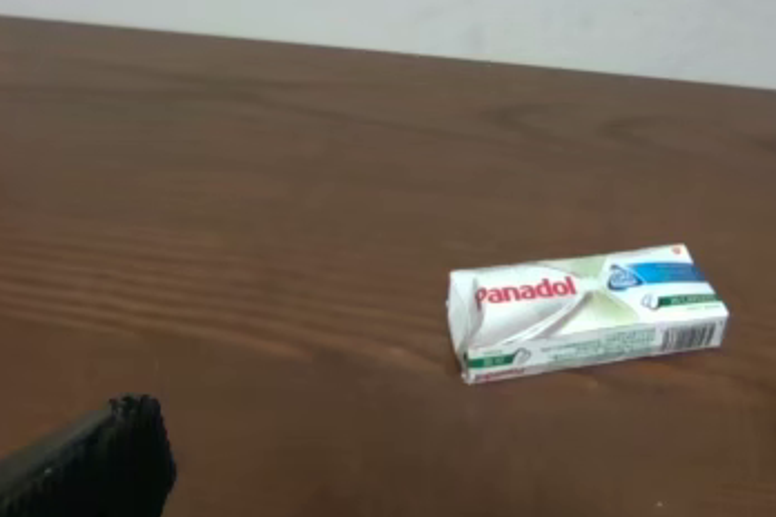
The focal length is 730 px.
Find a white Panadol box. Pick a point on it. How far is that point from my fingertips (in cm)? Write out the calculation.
Where the fingertips would meet: at (489, 427), depth ≈ 9.5 cm
White Panadol box: at (567, 313), depth ≈ 32.0 cm
Ahead = object depth − fingertip depth = 32.0 − 9.5 = 22.5 cm
Right of the fingertips ≈ 3.2 cm
Down from the fingertips ≈ 2.9 cm
Straight-line distance = √(ahead² + right² + down²) = √(22.5² + 3.2² + 2.9²) = 22.9 cm
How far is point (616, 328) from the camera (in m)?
0.319
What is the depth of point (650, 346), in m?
0.329
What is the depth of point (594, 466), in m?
0.286
